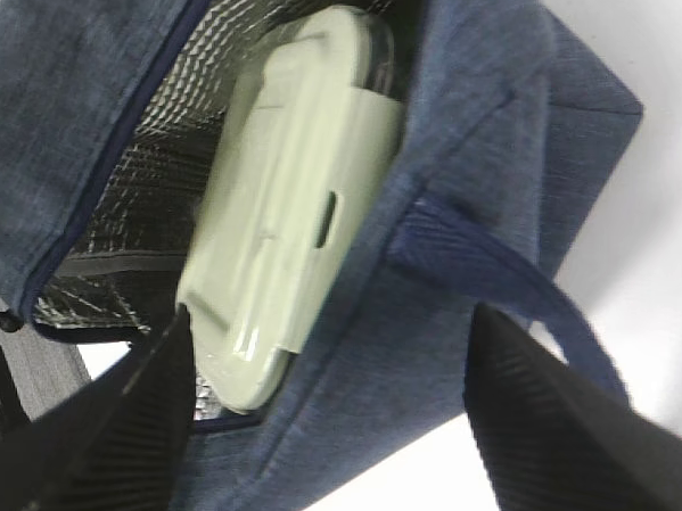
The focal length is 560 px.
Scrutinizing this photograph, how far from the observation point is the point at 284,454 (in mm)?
144

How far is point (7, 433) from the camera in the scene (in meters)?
0.432

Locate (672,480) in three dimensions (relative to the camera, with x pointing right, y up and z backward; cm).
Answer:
(3.7, -2.5, -6.5)

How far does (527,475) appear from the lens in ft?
0.302

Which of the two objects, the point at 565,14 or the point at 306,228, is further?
the point at 565,14

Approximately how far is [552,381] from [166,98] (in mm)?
206

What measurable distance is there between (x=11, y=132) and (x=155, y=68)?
5.3cm

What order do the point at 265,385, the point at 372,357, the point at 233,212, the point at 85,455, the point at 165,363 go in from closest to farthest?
1. the point at 85,455
2. the point at 165,363
3. the point at 372,357
4. the point at 265,385
5. the point at 233,212

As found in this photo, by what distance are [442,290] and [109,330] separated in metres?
0.169

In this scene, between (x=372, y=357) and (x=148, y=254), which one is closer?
(x=372, y=357)

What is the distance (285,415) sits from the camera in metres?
0.141

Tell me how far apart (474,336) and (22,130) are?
0.528 ft

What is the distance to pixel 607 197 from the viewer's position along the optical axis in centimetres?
25.5

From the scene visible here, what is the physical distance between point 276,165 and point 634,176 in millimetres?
166

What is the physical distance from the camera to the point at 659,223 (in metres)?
0.243

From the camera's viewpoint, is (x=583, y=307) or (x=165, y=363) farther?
(x=583, y=307)

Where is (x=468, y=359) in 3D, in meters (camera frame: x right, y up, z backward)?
(0.027, -0.022, -0.120)

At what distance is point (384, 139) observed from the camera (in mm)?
160

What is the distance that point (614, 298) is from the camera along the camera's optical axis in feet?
0.819

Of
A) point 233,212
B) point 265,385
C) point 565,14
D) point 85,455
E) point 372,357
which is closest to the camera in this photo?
point 85,455

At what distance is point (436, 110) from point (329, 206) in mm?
48

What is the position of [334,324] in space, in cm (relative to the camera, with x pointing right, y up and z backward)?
(-0.2, -1.7, -13.6)

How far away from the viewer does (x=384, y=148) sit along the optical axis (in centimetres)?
16.1
